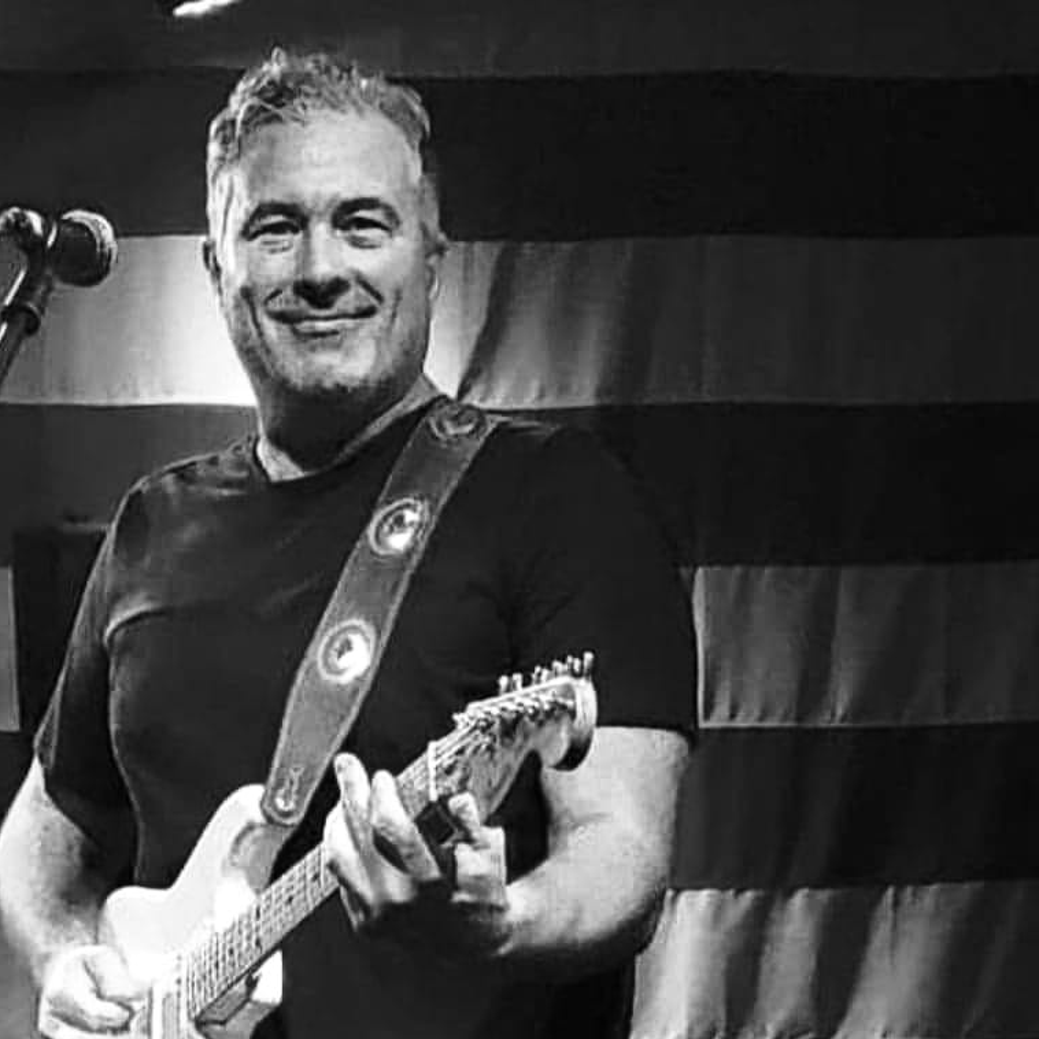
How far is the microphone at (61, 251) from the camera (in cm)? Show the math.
Edges: (7, 233), (116, 234)
Real size across the line of sight ≈ 7.5 cm
Apparent size = √((116 − 7)² + (234 − 233)²) = 109 px
Focal length ≈ 3550 px
Depth = focal length × real size / apparent size = 3550 × 7.5 / 109 = 244.3 cm
